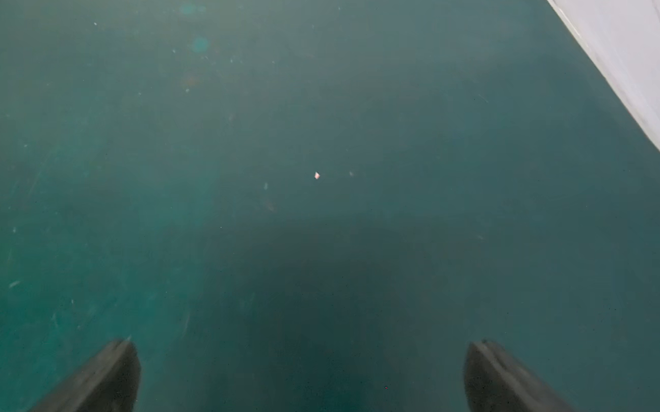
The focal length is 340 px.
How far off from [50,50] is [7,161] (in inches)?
3.68

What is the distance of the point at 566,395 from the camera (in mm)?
175

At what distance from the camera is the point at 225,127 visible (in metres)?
0.214

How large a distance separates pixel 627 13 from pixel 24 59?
0.470m

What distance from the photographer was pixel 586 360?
18.3 cm

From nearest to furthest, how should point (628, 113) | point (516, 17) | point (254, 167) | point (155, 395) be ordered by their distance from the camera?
point (155, 395)
point (254, 167)
point (628, 113)
point (516, 17)

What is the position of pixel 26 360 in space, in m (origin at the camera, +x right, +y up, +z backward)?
(-0.135, -0.064, -0.147)

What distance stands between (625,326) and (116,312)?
249 mm

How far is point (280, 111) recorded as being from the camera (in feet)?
0.740

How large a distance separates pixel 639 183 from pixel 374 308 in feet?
0.629

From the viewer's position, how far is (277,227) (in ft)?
0.624

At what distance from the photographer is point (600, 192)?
0.229m

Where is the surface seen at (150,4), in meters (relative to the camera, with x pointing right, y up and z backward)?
(-0.150, 0.158, -0.258)

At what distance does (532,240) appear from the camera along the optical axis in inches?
8.18

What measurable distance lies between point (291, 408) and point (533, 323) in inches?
4.85

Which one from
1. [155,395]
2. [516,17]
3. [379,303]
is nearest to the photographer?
[155,395]

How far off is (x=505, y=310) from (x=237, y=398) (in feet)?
0.442

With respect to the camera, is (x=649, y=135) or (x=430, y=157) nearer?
(x=430, y=157)

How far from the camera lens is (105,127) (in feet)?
0.665

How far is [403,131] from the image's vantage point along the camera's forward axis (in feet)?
0.757

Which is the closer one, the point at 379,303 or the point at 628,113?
the point at 379,303

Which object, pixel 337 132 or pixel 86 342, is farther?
pixel 337 132

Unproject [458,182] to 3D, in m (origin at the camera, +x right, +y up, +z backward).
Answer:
(0.078, 0.015, -0.218)
